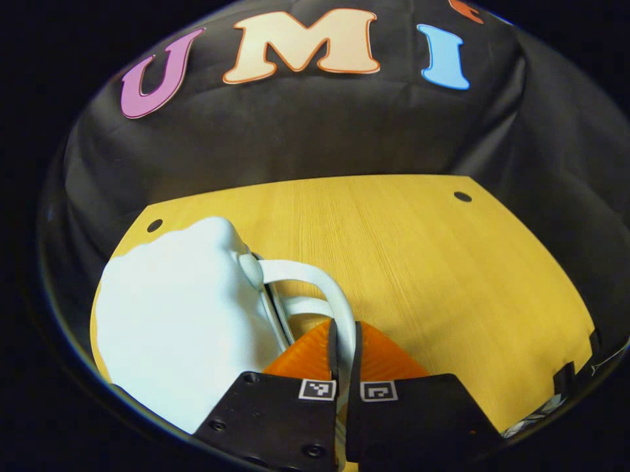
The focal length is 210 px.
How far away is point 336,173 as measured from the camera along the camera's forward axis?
54.0 cm

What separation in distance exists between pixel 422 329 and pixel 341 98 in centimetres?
52.2

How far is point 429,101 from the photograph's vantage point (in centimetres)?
36.7

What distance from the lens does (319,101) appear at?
379 mm

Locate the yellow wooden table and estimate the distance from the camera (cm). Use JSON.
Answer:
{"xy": [430, 262], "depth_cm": 30.4}

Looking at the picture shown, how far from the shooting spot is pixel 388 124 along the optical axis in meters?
0.427

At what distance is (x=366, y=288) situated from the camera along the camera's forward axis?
28.3 cm

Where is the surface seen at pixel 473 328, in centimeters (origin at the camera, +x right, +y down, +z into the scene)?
(20.9, 14.6, 19.8)

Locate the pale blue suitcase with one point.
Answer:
[180, 322]

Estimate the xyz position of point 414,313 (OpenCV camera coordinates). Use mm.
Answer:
(129, 118, 240)

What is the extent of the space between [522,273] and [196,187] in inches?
32.60

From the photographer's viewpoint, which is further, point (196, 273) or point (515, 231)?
point (515, 231)

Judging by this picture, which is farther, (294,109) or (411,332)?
(294,109)

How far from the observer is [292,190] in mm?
519

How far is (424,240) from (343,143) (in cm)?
32.5

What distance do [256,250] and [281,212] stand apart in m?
0.124

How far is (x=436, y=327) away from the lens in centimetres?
21.5

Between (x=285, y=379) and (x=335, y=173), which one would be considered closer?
(x=285, y=379)

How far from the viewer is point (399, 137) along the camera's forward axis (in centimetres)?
45.8
